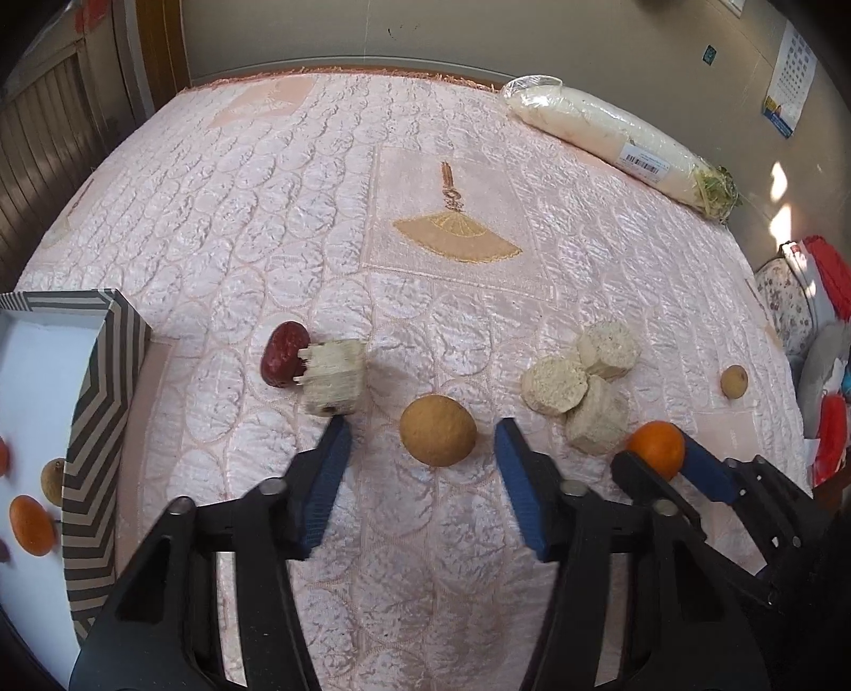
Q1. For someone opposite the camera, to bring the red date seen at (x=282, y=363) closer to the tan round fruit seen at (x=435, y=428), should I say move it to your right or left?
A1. left

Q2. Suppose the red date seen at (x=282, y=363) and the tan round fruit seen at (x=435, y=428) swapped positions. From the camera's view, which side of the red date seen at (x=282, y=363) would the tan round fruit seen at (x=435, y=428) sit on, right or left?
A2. left

